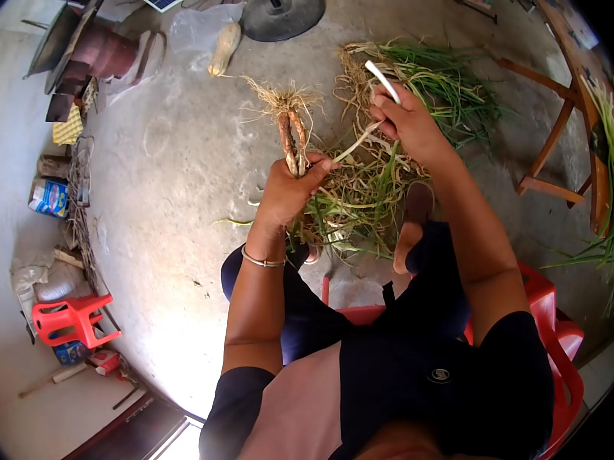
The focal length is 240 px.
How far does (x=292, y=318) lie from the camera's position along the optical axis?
1.384 ft

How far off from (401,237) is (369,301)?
26.8 cm

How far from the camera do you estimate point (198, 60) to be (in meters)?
0.835

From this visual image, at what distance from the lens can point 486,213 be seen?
0.232 m

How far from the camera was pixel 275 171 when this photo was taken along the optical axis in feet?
0.959

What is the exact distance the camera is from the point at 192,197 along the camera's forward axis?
92.7cm

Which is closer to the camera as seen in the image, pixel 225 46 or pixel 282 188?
pixel 282 188

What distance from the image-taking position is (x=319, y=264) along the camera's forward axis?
2.763 feet

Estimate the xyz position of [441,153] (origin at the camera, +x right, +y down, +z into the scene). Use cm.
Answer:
(16.6, -9.2, 24.2)

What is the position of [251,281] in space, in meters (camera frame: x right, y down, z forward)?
(-0.076, 0.071, 0.313)

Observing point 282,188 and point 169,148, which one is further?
point 169,148

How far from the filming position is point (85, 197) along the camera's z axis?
112.5cm

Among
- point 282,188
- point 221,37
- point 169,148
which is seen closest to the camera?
point 282,188

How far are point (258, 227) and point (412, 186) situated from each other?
23.56 inches

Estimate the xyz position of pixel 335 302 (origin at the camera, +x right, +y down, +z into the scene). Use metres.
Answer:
(0.108, 0.272, 0.855)

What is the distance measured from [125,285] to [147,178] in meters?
0.720

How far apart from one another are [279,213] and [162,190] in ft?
3.171

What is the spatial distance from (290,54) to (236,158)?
491 mm

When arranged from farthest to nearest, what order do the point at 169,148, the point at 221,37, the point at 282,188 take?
the point at 169,148, the point at 221,37, the point at 282,188

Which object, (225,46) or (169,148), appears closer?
(225,46)

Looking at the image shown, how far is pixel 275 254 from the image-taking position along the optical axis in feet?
1.035

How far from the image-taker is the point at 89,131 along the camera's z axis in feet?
3.649

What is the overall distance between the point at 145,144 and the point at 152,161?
12.6 cm
